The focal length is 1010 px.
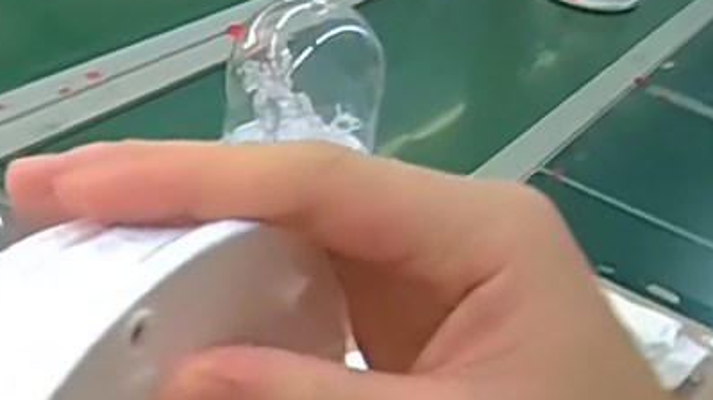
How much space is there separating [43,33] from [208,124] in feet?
2.01

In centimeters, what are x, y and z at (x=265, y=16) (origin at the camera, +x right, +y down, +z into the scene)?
(-7.3, -14.7, 81.2)

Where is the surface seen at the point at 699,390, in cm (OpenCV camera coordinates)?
(26.1, 14.5, 75.8)

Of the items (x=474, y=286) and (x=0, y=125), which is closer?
(x=474, y=286)

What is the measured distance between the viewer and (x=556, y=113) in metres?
1.23

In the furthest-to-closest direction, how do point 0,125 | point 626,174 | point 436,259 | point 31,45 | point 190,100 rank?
point 31,45 > point 626,174 > point 0,125 > point 190,100 > point 436,259

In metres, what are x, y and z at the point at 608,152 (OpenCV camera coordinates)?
(0.310, -0.058, 1.223)

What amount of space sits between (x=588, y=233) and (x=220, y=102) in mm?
400

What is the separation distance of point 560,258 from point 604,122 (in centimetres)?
103.9

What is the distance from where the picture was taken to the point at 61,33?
1373 millimetres

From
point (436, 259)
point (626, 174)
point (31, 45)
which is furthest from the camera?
point (31, 45)

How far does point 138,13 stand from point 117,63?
1.519 ft

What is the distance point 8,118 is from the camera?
0.96 metres

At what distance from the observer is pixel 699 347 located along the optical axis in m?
0.74

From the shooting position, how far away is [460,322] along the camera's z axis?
0.21 m

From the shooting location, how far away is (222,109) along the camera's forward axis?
2.759 feet

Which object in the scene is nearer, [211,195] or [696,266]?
[211,195]

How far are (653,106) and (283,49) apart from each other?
561 millimetres

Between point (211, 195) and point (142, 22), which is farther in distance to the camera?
point (142, 22)

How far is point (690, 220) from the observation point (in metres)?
1.20

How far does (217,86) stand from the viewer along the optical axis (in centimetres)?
84.5

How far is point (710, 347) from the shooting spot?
2.472 feet

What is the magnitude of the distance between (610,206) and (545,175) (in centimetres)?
6.9
